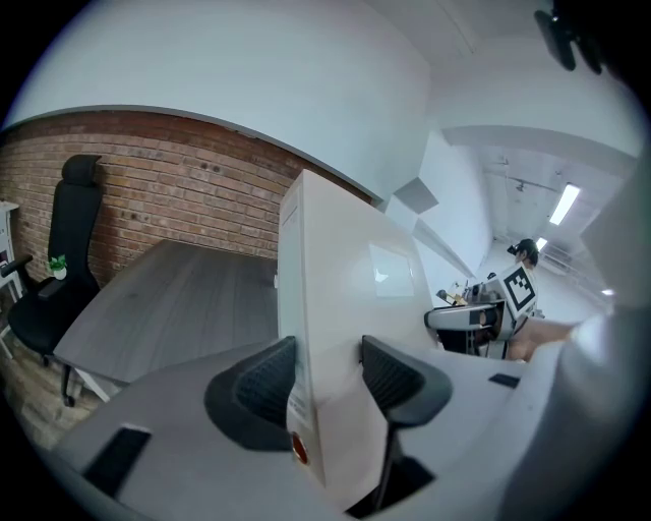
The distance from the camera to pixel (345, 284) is 4 in.
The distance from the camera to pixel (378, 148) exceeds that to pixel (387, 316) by 29 in.
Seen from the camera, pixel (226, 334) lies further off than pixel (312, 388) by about 11 in.
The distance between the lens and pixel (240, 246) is 35 in.
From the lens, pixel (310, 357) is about 3 in away.
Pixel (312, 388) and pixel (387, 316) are 3 in apart.
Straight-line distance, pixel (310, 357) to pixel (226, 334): 16 in.
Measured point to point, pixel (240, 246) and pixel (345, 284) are 37 in apart.
